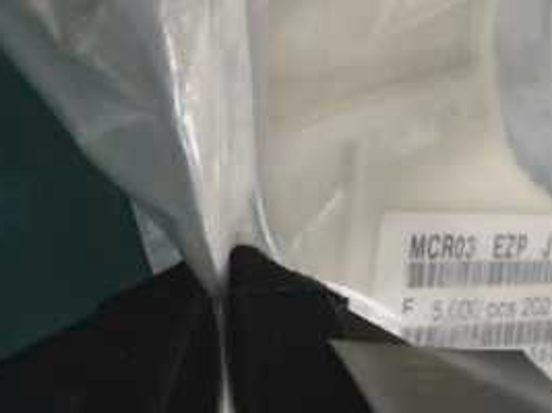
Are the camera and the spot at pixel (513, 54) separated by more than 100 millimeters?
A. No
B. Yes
B
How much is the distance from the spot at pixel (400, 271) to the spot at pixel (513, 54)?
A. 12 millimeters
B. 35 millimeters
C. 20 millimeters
B
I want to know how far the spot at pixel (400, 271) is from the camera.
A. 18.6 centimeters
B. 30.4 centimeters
A
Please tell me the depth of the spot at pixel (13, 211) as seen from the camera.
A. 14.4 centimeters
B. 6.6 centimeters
A
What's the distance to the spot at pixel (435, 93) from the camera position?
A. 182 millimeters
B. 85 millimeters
A
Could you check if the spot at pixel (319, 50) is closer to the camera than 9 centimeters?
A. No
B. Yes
A
